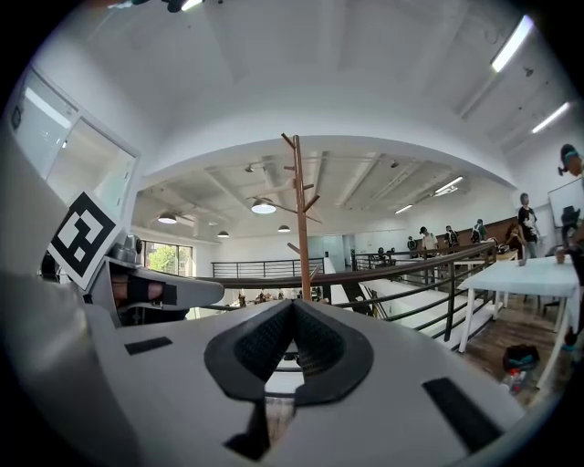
What's the distance to the spot at pixel x=392, y=179 from the camera position, in m? Tell me briefly. Answer: About 4.09 m.
What's the distance from my viewpoint to the spot at pixel x=402, y=290, in m? Tell me briefly. Answer: Roughly 3.08 m.
Please tell me the depth of the spot at pixel x=389, y=129 as seen from the camera. Answer in m. Tell me briefly. Answer: Its depth is about 1.10 m.
Would you say the spot at pixel x=224, y=137 or the spot at pixel x=414, y=305 is farther from the camera? Tell me briefly. Answer: My answer is the spot at pixel x=414, y=305.
How far away does the spot at pixel x=260, y=222 sit from the point where this was shot, in m? Tell me briefly. Answer: It's roughly 6.67 m from the lens.
